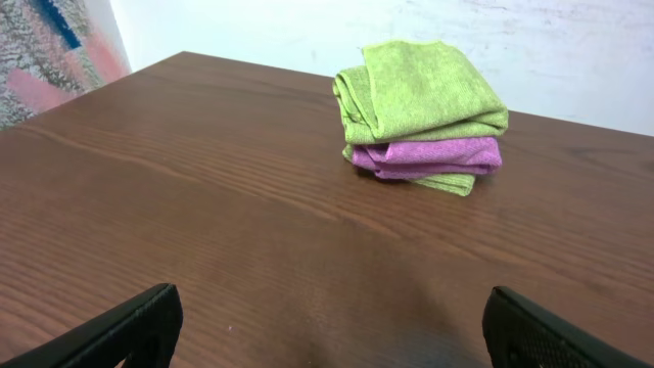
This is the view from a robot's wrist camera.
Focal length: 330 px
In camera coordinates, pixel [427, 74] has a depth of 0.338 m.
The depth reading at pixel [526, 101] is 0.565 m.
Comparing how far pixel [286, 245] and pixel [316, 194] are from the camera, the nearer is pixel [286, 245].
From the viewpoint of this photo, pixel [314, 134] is 0.461 m away.
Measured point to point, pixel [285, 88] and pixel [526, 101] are 0.416 m apart.
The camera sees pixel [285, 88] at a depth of 0.579 m.
